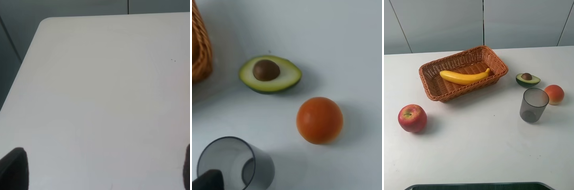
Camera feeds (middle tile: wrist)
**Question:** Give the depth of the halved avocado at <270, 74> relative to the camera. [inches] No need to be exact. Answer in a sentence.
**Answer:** Relative to the camera, the halved avocado at <270, 74> sits at a depth of 16 in.

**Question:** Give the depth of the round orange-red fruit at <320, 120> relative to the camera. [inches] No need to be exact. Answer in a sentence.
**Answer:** Relative to the camera, the round orange-red fruit at <320, 120> sits at a depth of 14 in.

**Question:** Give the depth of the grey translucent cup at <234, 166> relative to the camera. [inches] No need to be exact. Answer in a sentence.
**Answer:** Relative to the camera, the grey translucent cup at <234, 166> sits at a depth of 15 in.

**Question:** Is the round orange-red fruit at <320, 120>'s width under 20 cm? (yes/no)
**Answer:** yes

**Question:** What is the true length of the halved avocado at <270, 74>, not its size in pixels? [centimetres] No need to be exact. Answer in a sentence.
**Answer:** Measured along its longest side, the halved avocado at <270, 74> is about 9 cm.

